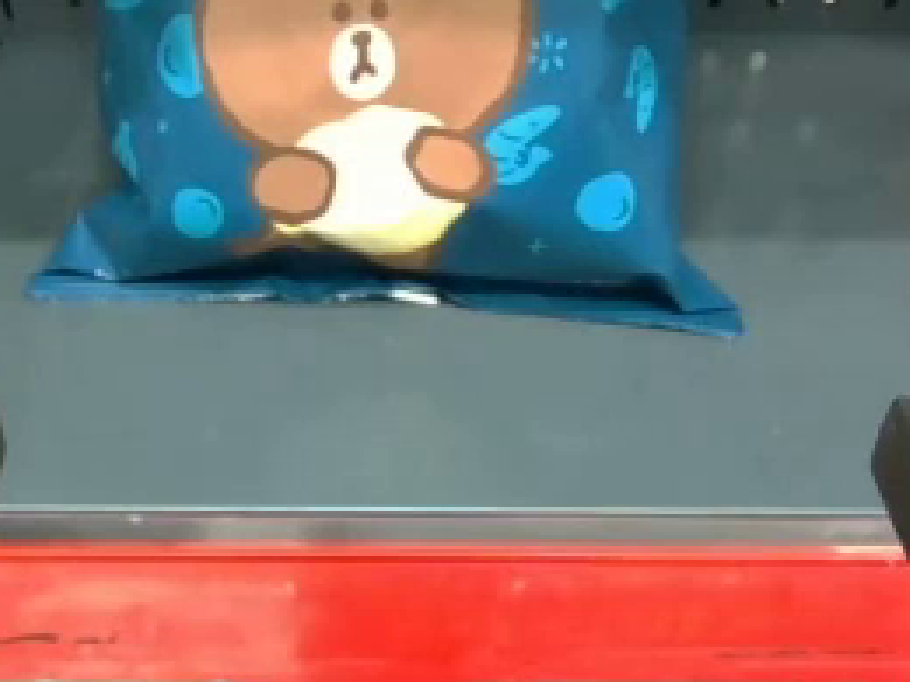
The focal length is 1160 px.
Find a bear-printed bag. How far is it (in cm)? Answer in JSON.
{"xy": [390, 71], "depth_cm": 27.0}
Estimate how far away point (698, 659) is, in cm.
27.5
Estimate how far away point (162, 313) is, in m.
0.324
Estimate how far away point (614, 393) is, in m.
0.294
